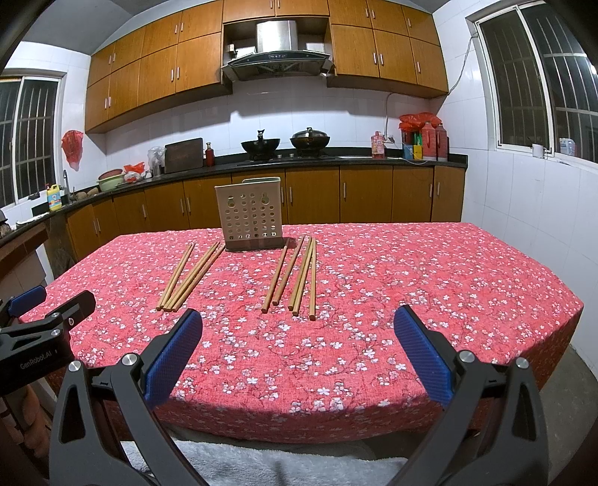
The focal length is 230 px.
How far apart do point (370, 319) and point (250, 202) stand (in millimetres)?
310

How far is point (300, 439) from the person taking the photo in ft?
0.537

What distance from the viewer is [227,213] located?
0.449m

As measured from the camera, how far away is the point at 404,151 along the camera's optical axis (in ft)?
6.089

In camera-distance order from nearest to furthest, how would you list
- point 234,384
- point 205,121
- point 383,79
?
point 234,384
point 383,79
point 205,121

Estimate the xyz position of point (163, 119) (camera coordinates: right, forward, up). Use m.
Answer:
(-1.349, 1.764, 1.230)

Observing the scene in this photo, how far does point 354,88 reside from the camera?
1772 millimetres

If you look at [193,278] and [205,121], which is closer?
[193,278]

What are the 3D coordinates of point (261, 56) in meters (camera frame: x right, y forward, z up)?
(-0.273, 1.279, 1.383)

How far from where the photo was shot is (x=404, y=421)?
0.159m

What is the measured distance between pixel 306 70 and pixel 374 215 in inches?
54.12

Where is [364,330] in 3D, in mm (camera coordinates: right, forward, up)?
(77, 249, -102)

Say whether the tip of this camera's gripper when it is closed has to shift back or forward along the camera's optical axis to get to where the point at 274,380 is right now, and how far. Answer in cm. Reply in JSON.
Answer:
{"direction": "forward", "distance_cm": 6.2}

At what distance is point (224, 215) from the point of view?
45.0 centimetres

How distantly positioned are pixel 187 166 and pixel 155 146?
1.603 ft

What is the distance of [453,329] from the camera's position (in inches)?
8.84

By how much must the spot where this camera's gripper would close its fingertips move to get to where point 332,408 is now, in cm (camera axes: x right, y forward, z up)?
(2.8, 3.1, -10.6)

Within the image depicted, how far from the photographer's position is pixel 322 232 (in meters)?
0.562

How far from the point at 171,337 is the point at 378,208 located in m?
1.705

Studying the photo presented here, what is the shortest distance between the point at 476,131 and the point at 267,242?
1917 millimetres

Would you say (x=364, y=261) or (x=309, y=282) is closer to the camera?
(x=309, y=282)

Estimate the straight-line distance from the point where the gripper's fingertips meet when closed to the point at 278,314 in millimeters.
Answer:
166

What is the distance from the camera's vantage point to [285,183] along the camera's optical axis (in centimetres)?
153.7

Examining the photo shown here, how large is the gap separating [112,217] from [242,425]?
204.4 centimetres

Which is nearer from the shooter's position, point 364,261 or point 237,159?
point 364,261

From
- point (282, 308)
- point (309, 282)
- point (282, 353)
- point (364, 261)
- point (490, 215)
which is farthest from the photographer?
point (490, 215)

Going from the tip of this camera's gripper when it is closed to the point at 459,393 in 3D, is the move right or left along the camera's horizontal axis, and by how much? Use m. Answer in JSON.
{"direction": "right", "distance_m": 0.047}
